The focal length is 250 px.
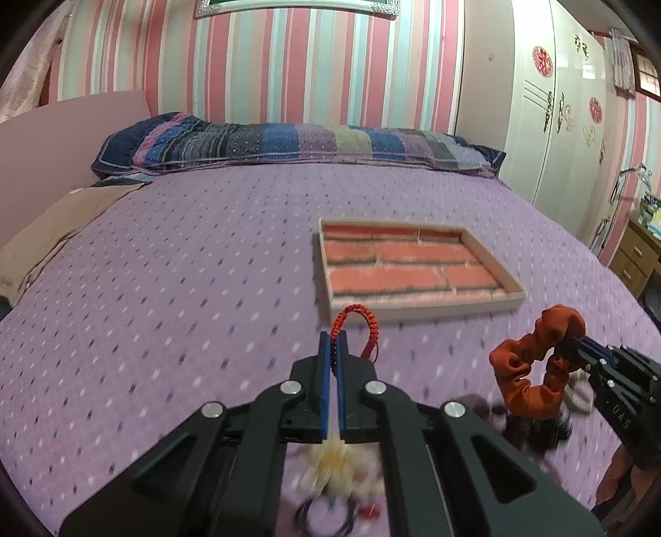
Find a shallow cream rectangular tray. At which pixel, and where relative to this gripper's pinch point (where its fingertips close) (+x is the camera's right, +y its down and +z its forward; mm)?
(434,310), offset (137, 17, 185)

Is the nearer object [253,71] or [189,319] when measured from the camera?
[189,319]

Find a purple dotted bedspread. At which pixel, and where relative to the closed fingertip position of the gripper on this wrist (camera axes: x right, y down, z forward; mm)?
(186,269), offset (-248, -38, 257)

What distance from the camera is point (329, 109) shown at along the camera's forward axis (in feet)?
4.783

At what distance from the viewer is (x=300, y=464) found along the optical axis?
172 millimetres

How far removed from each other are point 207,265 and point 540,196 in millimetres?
1944

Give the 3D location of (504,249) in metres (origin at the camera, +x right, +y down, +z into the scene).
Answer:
(0.428, -0.054, 0.521)

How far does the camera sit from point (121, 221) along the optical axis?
534 mm

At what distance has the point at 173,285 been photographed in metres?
0.350

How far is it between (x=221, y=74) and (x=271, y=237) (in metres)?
1.561

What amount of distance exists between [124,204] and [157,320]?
0.650 metres

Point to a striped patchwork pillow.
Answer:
(289, 143)

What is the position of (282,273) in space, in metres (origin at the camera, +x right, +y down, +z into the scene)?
(-0.076, 0.004, 0.394)

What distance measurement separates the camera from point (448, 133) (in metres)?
1.588

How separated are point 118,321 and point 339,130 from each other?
114.9cm

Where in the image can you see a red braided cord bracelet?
(358, 326)

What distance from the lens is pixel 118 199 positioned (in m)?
0.663

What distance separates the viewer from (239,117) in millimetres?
1413

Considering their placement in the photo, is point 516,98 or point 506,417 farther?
point 516,98

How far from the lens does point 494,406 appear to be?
213 millimetres

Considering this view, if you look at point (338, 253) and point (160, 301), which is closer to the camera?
point (160, 301)
